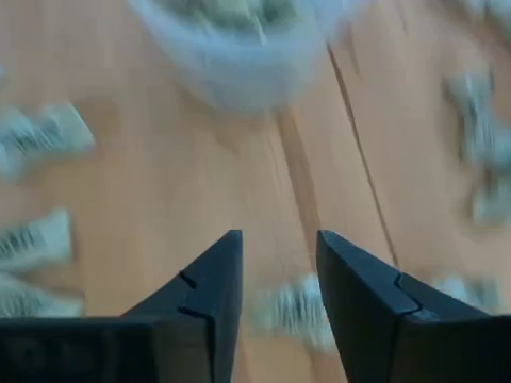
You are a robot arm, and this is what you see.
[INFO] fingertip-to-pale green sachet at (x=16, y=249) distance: 14.4cm
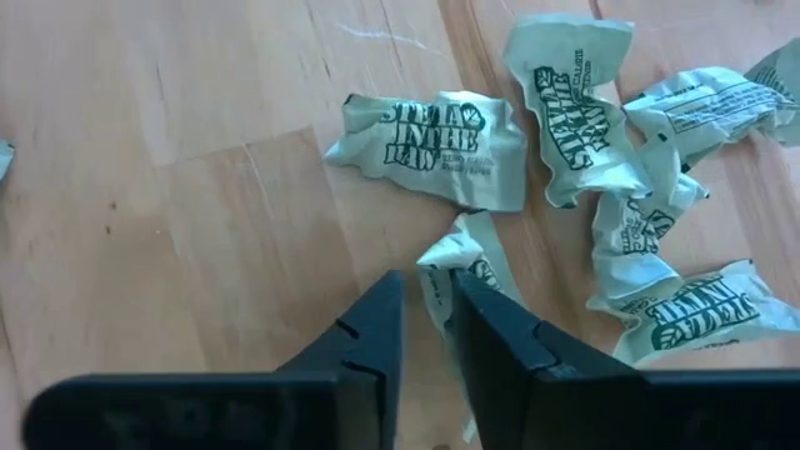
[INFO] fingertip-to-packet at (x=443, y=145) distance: 3.9cm
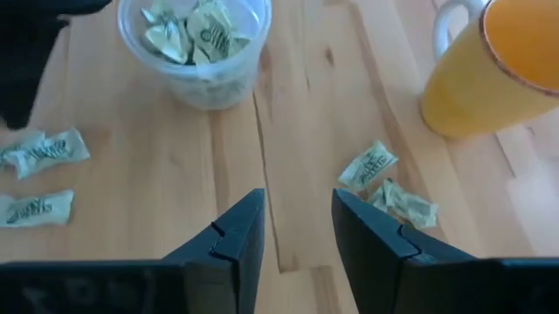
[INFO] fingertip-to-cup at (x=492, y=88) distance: 16.9cm
